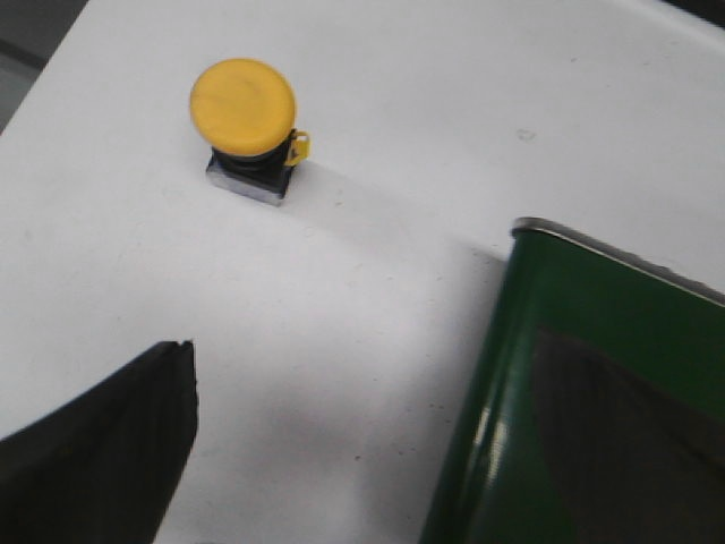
Comparing the point at x=674, y=438 and the point at x=227, y=372, the smaller distance from the camera belongs to the point at x=674, y=438.
The z-distance from the camera to the point at x=627, y=294 is 20.8cm.
Judging by eye, the point at x=675, y=388 is 20.3cm from the camera.
The image puts the point at x=543, y=70 at a depth of 30.6cm.
The vector from the point at x=627, y=294 to the point at x=674, y=438 has a length of 14.5cm.
The z-distance from the camera to the point at x=269, y=490 is 24.2cm.
In this image, the depth of the point at x=188, y=517 is roughly 23.6cm.
